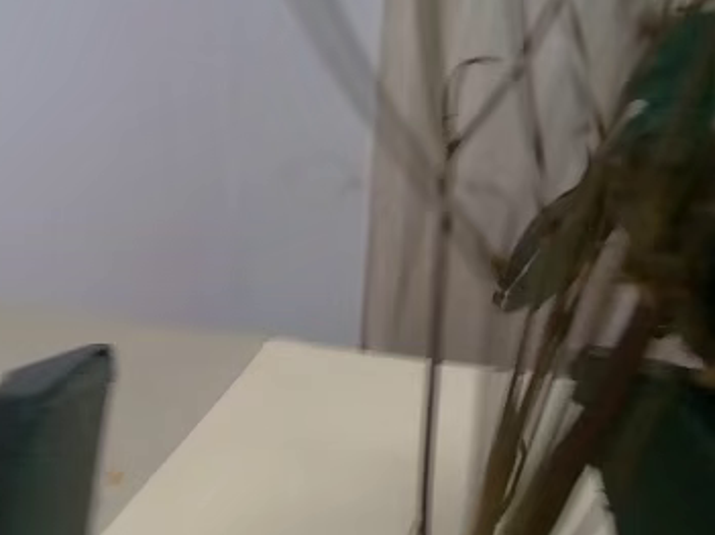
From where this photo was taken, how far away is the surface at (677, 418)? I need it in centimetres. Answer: 8.6 cm.
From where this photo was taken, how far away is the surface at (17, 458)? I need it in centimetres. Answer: 6.9 cm.
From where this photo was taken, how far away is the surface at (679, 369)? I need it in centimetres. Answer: 9.0 cm.
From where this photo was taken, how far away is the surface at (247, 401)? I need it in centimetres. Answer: 61.2 cm.
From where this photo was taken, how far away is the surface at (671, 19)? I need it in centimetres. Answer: 9.4 cm.
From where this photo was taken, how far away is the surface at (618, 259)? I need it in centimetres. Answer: 8.4 cm.
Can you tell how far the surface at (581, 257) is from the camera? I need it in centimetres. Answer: 8.5 cm.
